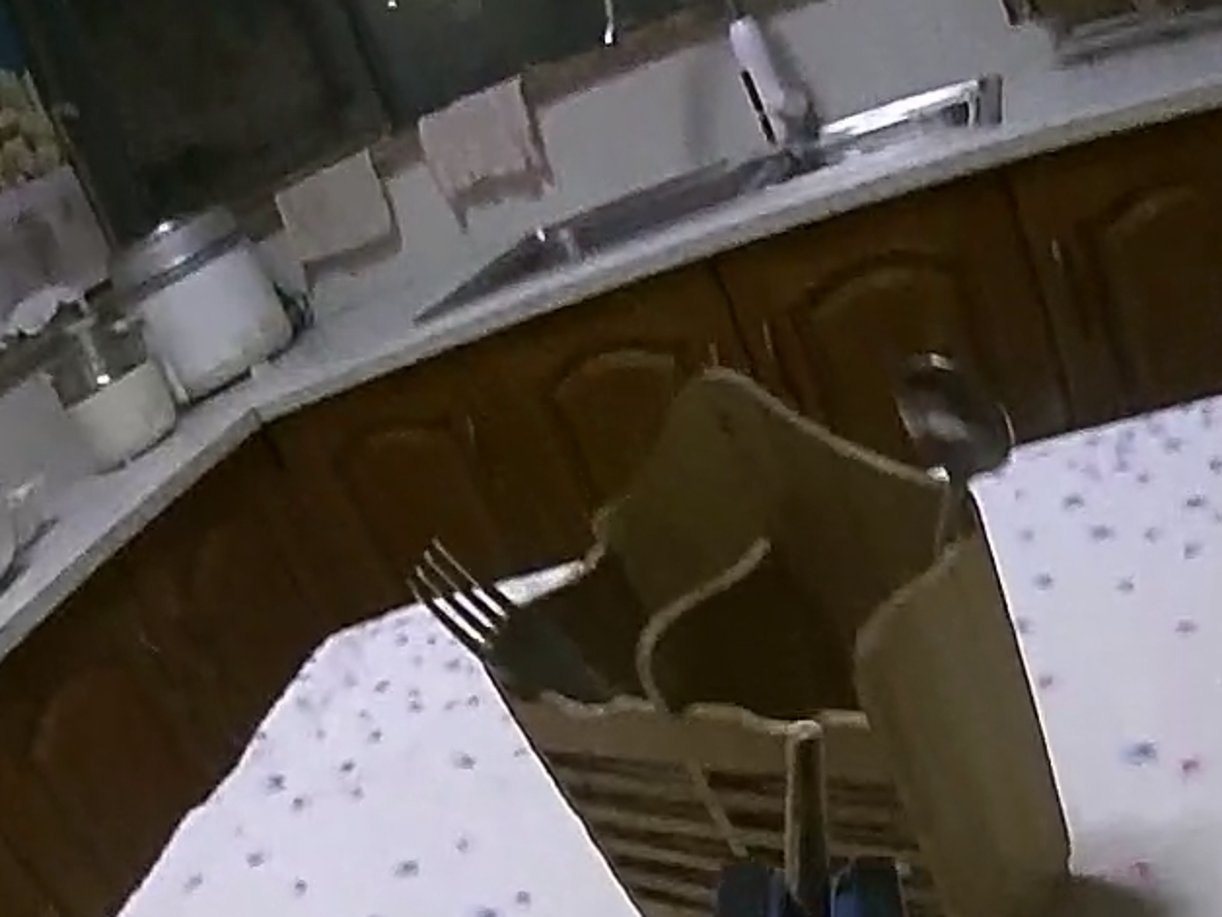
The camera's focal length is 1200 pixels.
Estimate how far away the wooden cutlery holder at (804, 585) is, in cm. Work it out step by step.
Physical span ~ 18.1 cm
Edges: (562, 588), (1068, 843)
Span in pixels = sqrt((1068 - 562)**2 + (843 - 588)**2) = 567 px
Distance from the camera = focal length * physical span / span in pixels = 1200 * 18.1 / 567 = 38.3 cm
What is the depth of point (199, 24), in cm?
200.5
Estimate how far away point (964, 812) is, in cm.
31.9
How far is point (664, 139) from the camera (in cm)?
183.9
